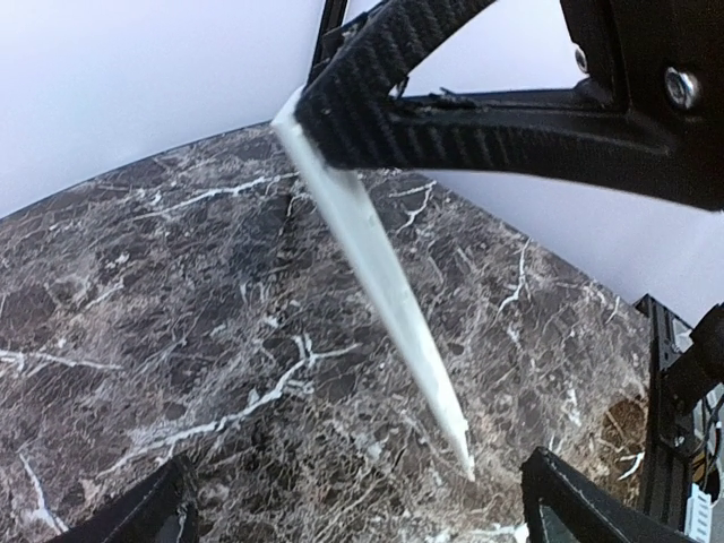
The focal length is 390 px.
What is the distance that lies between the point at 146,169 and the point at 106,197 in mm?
79

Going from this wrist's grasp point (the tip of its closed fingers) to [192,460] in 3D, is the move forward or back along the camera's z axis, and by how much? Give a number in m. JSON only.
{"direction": "forward", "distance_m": 0.129}

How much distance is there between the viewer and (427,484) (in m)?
0.246

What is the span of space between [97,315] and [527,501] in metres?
0.329

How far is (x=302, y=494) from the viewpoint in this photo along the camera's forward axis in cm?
22.3

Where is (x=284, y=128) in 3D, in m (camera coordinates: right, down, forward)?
(-0.012, -0.025, 0.062)

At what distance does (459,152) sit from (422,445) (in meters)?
0.258

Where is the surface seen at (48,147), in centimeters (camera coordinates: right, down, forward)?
(-37.5, -15.5, 35.9)

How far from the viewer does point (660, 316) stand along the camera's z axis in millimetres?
485

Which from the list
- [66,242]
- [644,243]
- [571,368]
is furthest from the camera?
[644,243]

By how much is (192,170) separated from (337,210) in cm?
46.7

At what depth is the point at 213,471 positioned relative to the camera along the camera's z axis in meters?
0.220

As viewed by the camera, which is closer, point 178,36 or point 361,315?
point 361,315

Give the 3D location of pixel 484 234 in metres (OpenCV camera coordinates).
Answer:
(0.183, -0.053, 0.517)

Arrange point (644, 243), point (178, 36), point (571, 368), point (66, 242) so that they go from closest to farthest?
point (66, 242)
point (571, 368)
point (178, 36)
point (644, 243)

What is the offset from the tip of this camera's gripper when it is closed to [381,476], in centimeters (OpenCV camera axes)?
(1.8, 8.7, 15.2)

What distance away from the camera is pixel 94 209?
37.3 cm

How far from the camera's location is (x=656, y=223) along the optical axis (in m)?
0.478

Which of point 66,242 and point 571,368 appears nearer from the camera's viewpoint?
point 66,242

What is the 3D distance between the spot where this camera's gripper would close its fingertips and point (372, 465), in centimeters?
17.7

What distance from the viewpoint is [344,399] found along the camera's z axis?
0.935ft

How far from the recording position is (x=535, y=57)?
484 mm

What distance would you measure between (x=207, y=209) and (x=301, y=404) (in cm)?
25.5

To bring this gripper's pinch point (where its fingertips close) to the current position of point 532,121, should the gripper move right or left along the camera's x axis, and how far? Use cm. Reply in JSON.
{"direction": "right", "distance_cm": 2.8}

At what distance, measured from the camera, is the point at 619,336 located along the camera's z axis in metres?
0.420

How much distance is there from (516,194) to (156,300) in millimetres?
558
